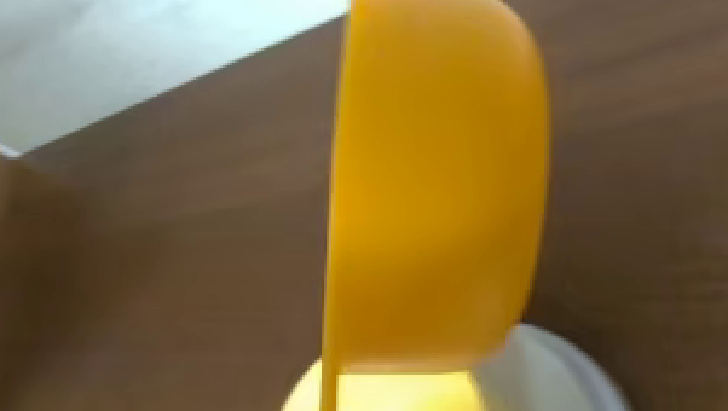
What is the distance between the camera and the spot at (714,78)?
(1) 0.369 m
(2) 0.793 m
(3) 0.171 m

1

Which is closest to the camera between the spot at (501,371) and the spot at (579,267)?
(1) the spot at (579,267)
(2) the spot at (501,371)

2

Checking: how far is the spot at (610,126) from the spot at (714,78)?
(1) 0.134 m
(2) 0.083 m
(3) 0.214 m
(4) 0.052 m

4

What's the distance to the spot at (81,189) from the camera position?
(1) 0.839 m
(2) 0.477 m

1

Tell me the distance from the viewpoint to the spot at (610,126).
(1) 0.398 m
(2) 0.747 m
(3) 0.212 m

1

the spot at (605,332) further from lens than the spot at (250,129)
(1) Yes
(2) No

2

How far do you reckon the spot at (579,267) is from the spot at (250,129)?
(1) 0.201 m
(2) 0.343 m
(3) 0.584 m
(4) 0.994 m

2

